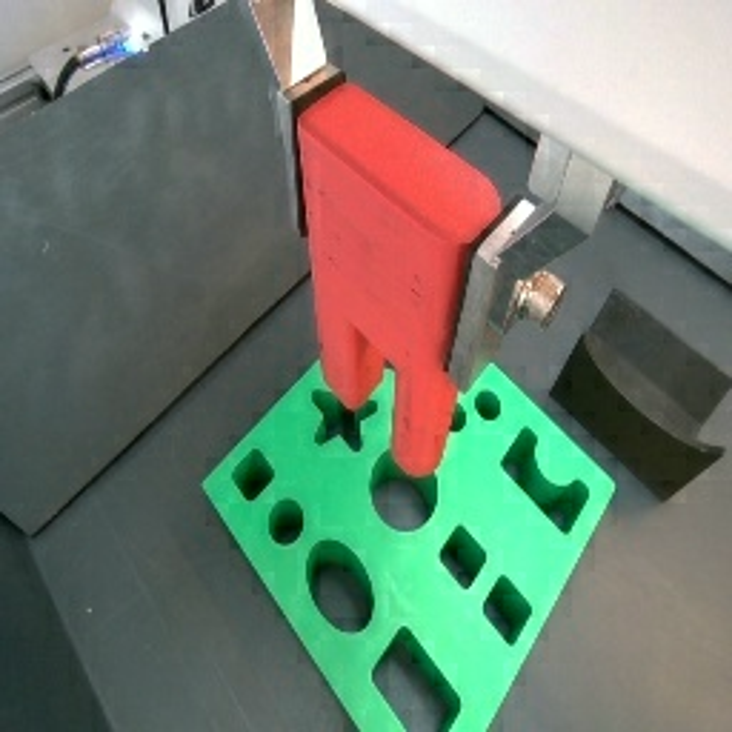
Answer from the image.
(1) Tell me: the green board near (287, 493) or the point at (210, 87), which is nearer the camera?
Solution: the green board near (287, 493)
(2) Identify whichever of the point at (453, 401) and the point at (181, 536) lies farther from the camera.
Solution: the point at (181, 536)
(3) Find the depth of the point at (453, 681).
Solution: about 0.285m
